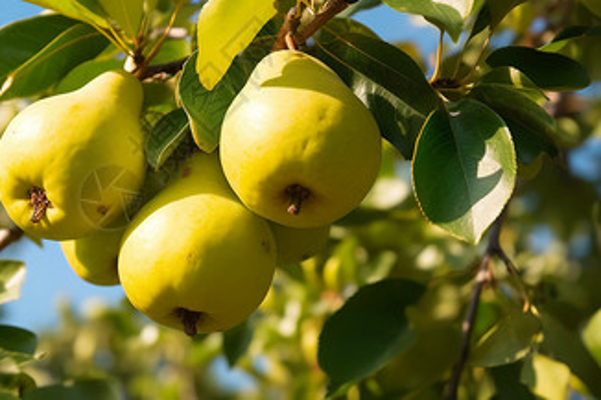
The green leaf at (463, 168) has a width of 4.6 cm.
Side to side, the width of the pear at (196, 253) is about 6.9 cm.
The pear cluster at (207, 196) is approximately 16.9 cm in width.
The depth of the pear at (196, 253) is 57.5 cm.
